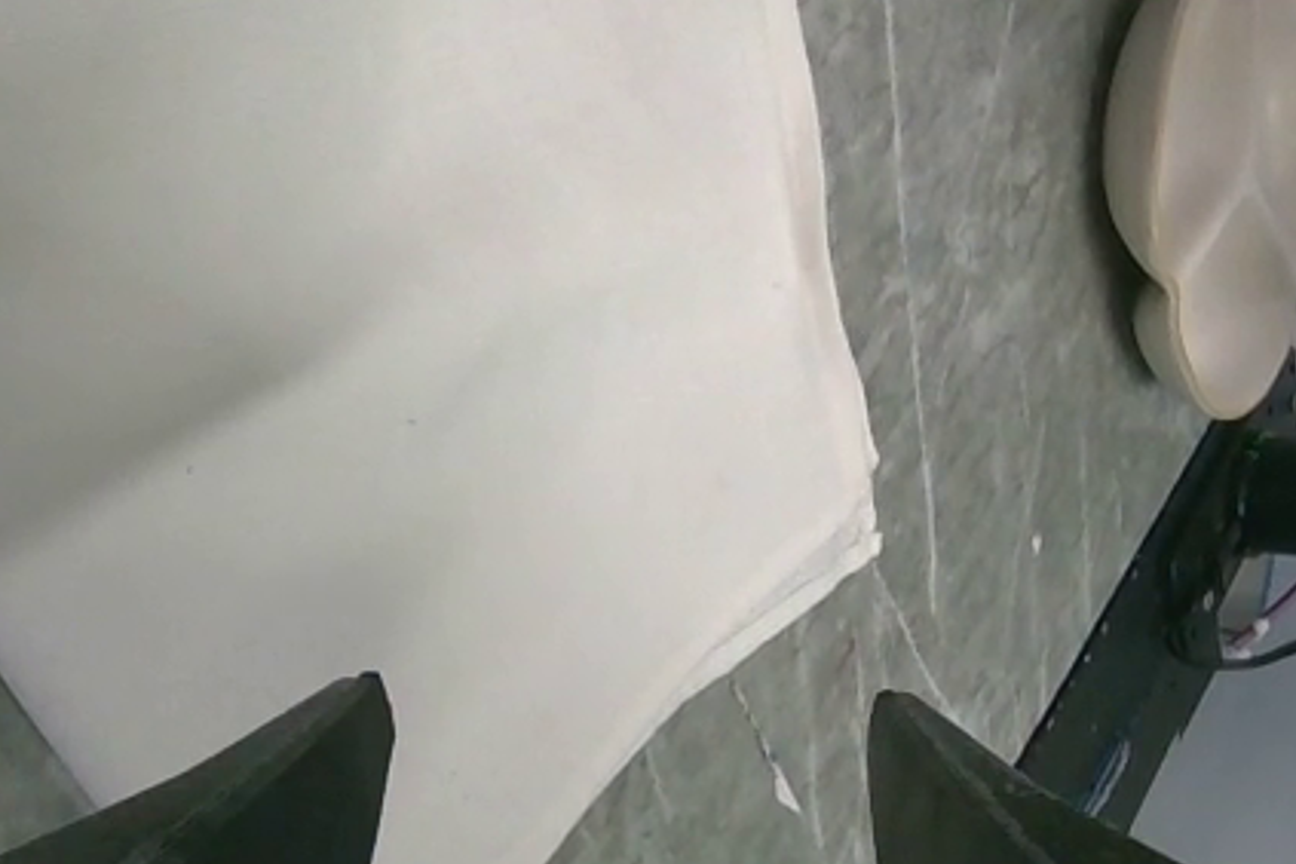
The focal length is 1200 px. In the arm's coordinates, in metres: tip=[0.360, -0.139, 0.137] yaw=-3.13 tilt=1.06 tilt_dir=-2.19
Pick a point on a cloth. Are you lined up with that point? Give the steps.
Cloth: pixel (280, 243)
Going straight down, the gripper lands at: (188, 614)
Offset right in the image ≈ 0.020 m
Offset up in the image ≈ 0.074 m
Image right, in the arm's axes = (cos(yaw), sin(yaw)) = (cos(-3.13), sin(-3.13)) = (-1.000, -0.012)
Image up, in the arm's axes = (-sin(yaw), cos(yaw)) = (0.012, -1.000)
Move = offset right × image right + offset up × image up = 0.020 × (-1.000, -0.012) + 0.074 × (0.012, -1.000) = (-0.019, -0.074) m
Goal = tip + move = (0.360, -0.139) + (-0.019, -0.074) = (0.341, -0.213) m
Length of the move = √((-0.019)² + (-0.074)²) = 0.076 m
Lined up (within 0.02 m)? 0.076 ≥ 0.02, so no
